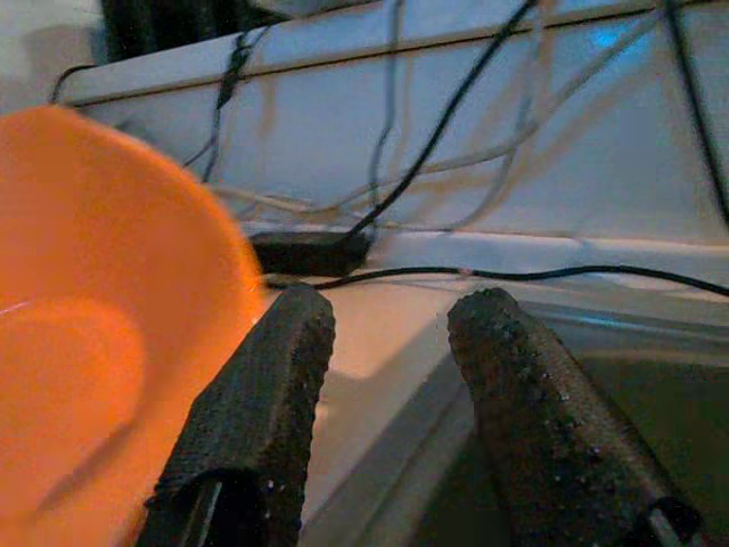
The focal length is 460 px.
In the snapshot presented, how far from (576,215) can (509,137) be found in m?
0.08

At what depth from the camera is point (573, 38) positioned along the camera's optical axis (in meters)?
0.31

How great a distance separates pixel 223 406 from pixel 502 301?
0.06 meters

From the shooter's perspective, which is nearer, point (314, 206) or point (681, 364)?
point (681, 364)

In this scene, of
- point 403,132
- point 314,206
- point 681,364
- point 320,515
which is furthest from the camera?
point 314,206

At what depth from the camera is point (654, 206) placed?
1.070ft

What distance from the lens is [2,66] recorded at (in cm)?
59.1

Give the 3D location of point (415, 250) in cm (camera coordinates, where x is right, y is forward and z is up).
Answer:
(5.0, 42.6, 1.7)

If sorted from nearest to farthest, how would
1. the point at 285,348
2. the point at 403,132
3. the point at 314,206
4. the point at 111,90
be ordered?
1. the point at 285,348
2. the point at 403,132
3. the point at 314,206
4. the point at 111,90

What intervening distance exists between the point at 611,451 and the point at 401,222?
0.39m

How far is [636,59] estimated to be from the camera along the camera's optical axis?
29.4cm

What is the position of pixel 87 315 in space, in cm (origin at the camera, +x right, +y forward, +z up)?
(-12.1, 20.0, -2.1)

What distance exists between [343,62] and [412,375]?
0.948 ft

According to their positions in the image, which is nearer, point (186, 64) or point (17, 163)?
point (17, 163)

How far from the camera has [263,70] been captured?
447 mm

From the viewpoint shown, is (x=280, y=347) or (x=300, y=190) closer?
(x=280, y=347)

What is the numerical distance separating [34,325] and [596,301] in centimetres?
33.6

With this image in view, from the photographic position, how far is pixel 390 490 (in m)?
0.18

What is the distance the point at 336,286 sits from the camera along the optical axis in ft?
1.33

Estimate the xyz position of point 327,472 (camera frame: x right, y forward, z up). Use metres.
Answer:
(-0.015, 0.193, -0.087)

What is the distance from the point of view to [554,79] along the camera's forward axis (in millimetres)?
322

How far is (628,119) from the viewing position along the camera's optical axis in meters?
0.31

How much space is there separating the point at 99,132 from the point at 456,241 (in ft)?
0.98
